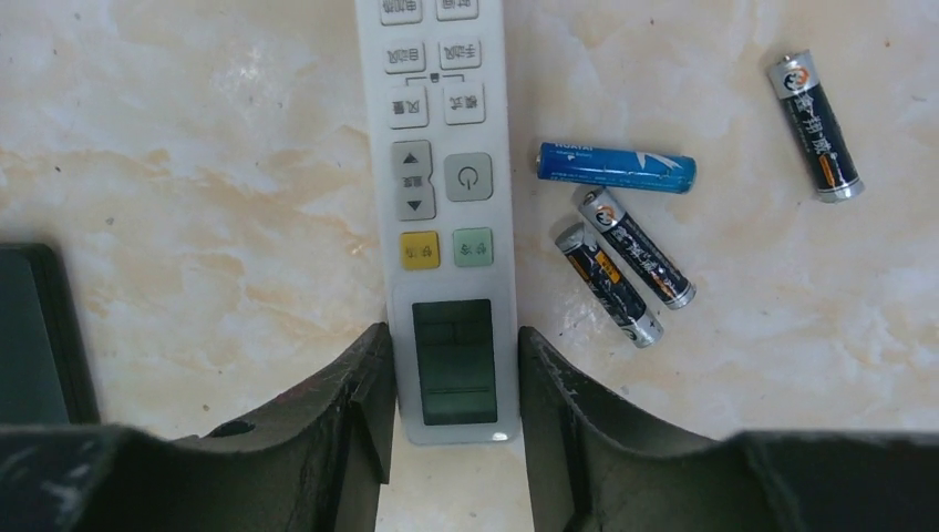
physical length of the dark battery at (793, 74): 0.043 m
the blue battery at (585, 165) length estimate: 0.043 m
the dark battery at (793, 74) depth: 0.127 m
the blue battery at (585, 165) camera range: 0.130 m
